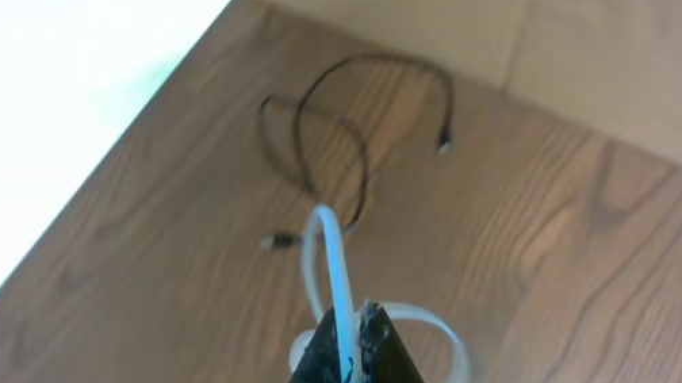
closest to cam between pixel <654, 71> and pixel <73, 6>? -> pixel <654, 71>
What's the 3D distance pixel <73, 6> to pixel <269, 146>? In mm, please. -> 264
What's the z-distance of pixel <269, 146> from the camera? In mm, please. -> 551
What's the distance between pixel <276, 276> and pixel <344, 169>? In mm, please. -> 145
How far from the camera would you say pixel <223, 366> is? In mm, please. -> 461
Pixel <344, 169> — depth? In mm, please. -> 518
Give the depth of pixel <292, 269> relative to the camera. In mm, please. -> 485
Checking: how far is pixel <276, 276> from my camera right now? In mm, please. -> 486
